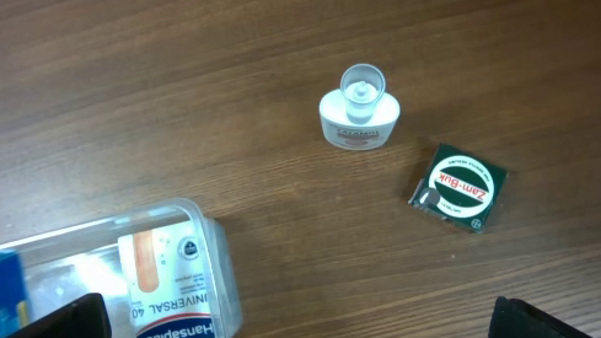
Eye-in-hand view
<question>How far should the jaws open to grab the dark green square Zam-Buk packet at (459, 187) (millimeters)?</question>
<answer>62 mm</answer>
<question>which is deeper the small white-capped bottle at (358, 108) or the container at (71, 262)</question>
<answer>the container</answer>
